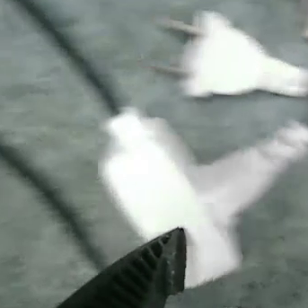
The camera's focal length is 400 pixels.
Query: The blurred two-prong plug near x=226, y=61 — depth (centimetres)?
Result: 12.3 centimetres
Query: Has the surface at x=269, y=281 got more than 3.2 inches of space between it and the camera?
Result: yes
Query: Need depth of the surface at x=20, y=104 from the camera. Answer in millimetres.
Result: 133 millimetres
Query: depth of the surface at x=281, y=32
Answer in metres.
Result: 0.126 metres
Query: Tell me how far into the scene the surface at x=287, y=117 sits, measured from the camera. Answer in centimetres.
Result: 13.5 centimetres
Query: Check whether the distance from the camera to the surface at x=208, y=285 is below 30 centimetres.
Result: yes
